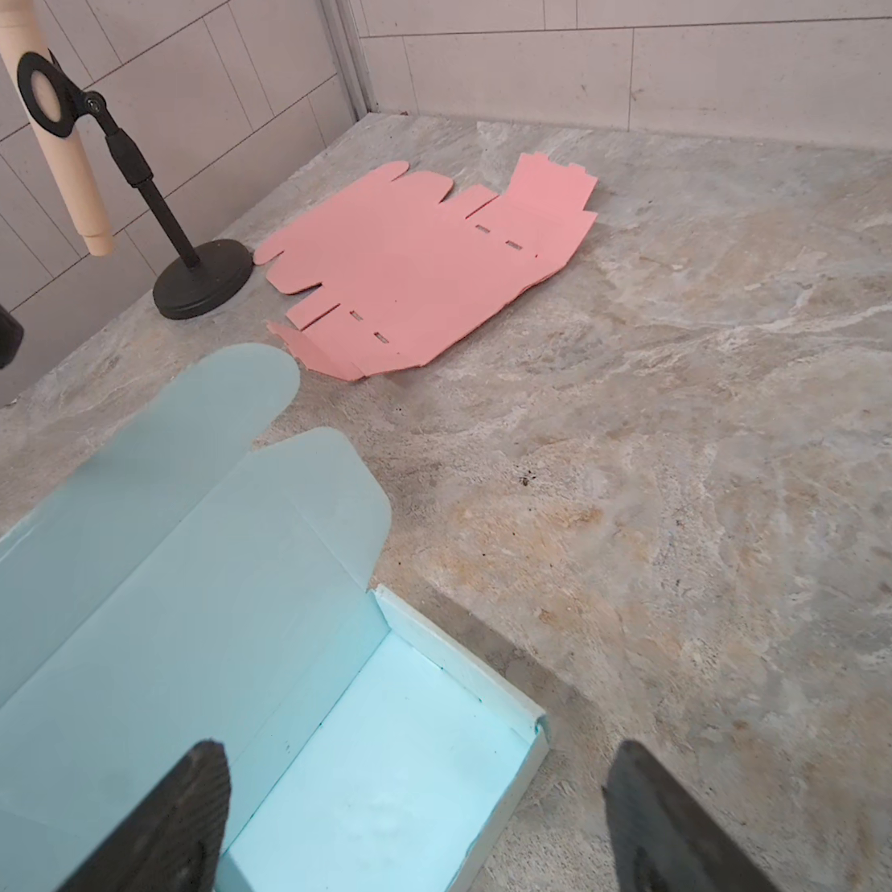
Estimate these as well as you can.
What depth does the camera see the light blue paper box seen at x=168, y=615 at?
I'd estimate 0.197m.

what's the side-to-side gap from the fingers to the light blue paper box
About 0.084m to the left.

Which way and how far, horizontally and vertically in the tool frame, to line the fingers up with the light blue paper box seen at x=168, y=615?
It's 0.084m to the left and 0.047m down in the gripper's frame.

